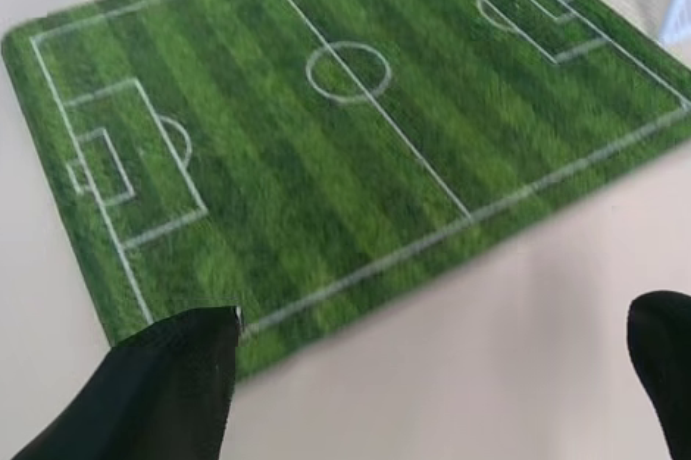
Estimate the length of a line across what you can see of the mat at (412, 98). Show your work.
Physical size ≈ 22.2 cm
Opposite edges: (65, 226), (625, 20)
Size in the image = sqrt((625 - 65)^2 + (226 - 20)^2) = 597 px
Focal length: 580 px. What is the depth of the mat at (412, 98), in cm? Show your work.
Distance from the camera = focal length * physical size / size in the image = 580 * 22.2 / 597 = 21.6 cm
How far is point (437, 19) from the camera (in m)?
0.240
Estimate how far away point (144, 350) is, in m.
0.075
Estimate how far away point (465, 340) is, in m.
0.161
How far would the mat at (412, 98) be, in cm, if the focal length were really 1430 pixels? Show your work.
Distance from the camera = focal length * physical size / size in the image = 1430 * 22.2 / 597 = 53.2 cm
